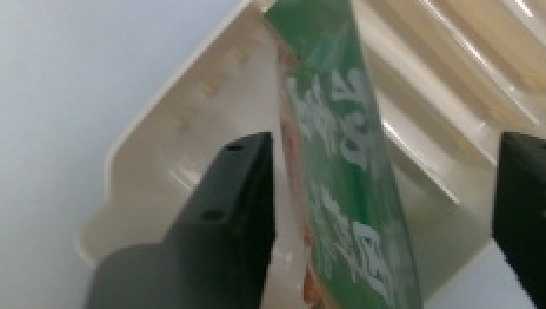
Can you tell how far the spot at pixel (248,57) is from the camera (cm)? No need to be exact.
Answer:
About 28 cm
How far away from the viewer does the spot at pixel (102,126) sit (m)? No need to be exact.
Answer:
About 0.30 m
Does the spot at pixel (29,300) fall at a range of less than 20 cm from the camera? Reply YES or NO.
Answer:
NO
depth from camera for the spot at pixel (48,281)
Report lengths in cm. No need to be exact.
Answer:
About 33 cm
